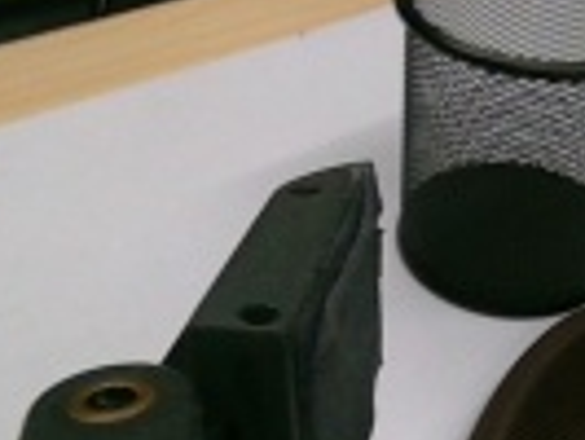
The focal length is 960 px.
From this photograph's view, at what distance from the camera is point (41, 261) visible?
35.2 cm

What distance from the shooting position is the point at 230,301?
3.29 inches

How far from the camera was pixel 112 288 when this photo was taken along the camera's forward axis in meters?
0.339

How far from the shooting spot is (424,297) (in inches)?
12.80

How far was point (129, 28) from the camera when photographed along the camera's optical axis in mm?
521

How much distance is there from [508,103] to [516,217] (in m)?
0.043

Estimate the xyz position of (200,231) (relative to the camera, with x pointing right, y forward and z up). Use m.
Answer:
(-0.031, 0.360, -0.004)

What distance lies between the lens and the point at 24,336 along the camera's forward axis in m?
0.324

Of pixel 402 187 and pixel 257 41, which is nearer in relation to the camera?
pixel 402 187

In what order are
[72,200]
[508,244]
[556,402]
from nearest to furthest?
1. [556,402]
2. [508,244]
3. [72,200]

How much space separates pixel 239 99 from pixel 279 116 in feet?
0.075

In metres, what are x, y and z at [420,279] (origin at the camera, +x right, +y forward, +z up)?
(0.044, 0.330, -0.020)

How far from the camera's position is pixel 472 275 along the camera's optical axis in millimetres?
311

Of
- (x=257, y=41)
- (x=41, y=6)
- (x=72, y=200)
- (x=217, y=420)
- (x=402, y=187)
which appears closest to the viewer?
(x=217, y=420)

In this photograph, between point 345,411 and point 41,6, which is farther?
point 41,6

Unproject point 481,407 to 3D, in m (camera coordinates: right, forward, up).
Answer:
(0.057, 0.287, -0.057)

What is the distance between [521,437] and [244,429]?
0.653 feet

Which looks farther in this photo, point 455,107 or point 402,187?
point 402,187

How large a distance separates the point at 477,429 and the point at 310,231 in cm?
18.8

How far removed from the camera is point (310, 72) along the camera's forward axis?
0.440 meters

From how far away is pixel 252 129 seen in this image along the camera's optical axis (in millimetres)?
408

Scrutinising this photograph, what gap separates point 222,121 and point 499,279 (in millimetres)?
154

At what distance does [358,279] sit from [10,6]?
73.79 inches
